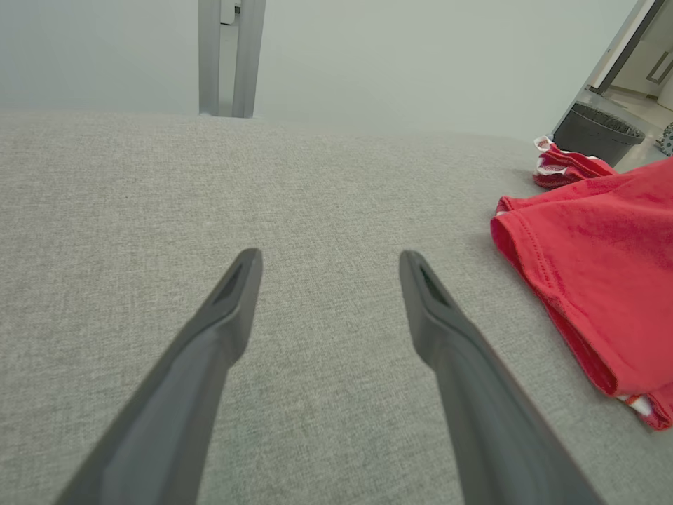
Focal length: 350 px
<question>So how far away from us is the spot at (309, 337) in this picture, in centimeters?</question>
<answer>16.3 centimeters</answer>
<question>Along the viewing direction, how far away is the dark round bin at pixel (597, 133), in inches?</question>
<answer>41.7 inches</answer>
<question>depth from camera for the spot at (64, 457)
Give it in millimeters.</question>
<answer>107 millimeters</answer>
